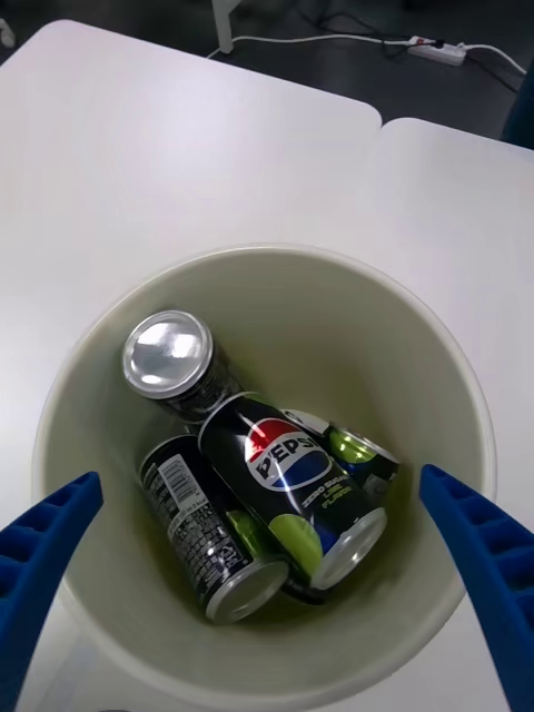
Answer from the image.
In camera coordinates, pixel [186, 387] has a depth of 22.6 cm.
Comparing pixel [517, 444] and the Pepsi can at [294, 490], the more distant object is pixel [517, 444].
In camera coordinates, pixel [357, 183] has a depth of 54.1 cm.
